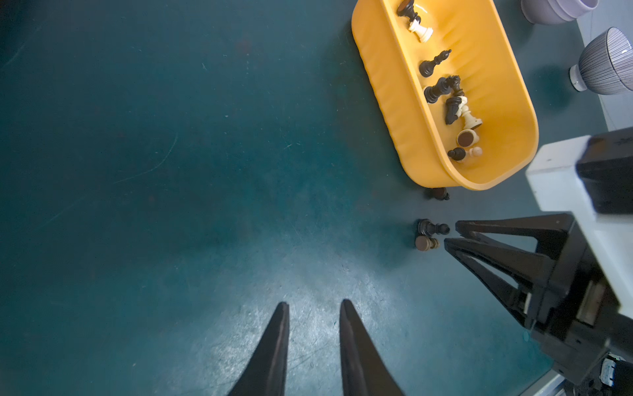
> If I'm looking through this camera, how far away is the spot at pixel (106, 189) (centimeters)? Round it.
The camera is 16 cm from the spot at pixel (106, 189).
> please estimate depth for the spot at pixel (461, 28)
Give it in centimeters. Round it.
28 cm.
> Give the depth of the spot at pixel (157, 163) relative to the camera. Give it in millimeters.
That's 173 mm.
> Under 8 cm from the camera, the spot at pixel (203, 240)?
No.
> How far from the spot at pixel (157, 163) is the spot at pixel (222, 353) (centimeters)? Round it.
About 15 cm apart.
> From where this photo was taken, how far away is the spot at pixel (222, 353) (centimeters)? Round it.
Somewhere near 17 cm.
